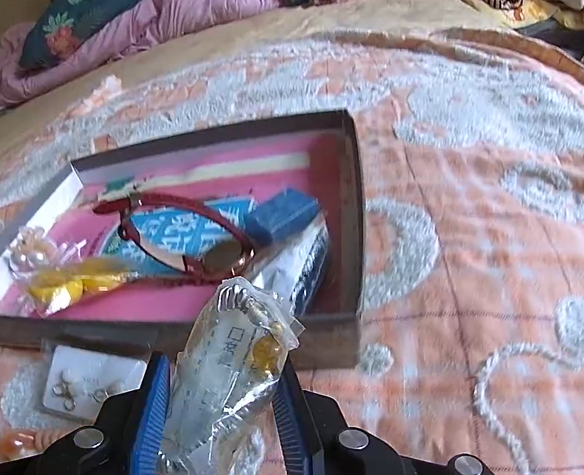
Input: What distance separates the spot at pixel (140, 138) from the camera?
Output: 19.0 in
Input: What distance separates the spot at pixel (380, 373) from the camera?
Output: 7.0 in
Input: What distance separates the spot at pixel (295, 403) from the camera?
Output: 3.5 in
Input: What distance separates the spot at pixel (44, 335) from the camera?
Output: 7.8 in
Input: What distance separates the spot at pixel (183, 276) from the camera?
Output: 9.8 in
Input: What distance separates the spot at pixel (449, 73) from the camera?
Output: 18.7 in
